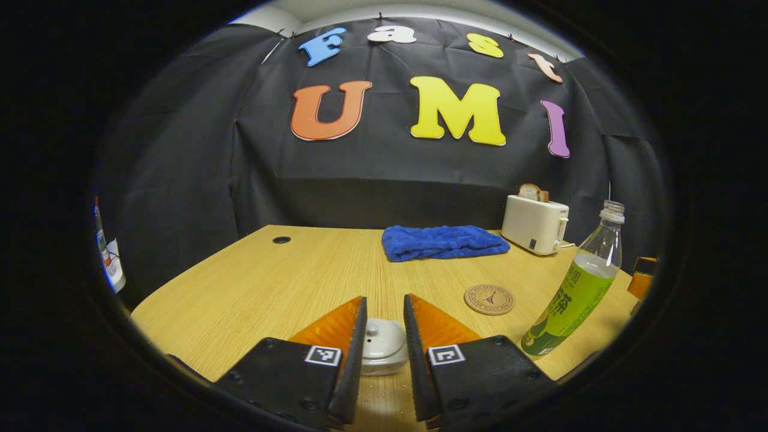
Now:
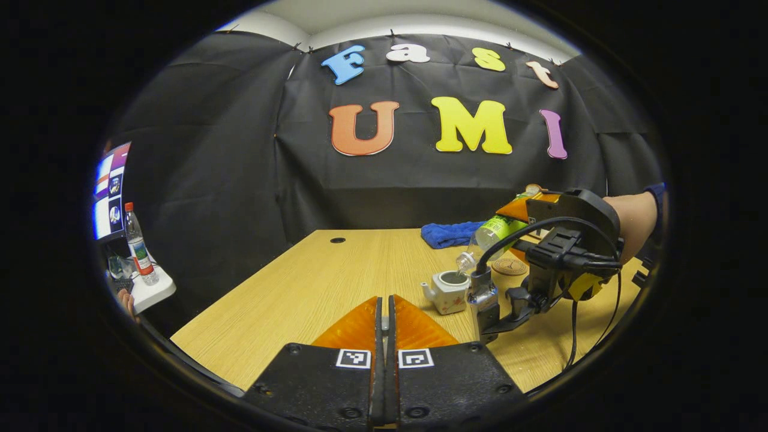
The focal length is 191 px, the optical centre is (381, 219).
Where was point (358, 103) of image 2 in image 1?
[327, 83]
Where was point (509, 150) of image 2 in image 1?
[501, 141]
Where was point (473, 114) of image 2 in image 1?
[460, 96]
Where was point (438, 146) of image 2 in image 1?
[413, 131]
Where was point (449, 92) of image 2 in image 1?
[434, 73]
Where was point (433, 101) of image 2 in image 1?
[413, 80]
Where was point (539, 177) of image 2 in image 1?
[537, 177]
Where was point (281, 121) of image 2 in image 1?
[244, 105]
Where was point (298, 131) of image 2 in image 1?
[259, 115]
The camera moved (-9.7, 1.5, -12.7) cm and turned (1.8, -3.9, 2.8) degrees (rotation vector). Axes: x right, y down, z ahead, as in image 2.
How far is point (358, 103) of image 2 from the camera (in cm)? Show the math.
Same point in image 1: (327, 83)
Lens distortion: too large to triangulate
Depth by eye ≈ 69.7 cm
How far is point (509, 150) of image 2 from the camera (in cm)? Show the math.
Same point in image 1: (501, 141)
Lens distortion: too large to triangulate
Depth by eye ≈ 63.8 cm
